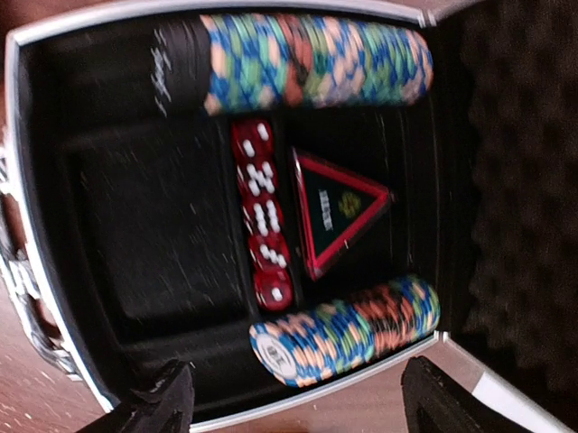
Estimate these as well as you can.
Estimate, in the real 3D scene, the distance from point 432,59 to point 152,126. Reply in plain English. roughly 0.136 metres
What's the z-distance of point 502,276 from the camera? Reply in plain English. Somewhere near 0.139 metres.
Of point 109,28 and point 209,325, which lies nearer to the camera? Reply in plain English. It's point 109,28.
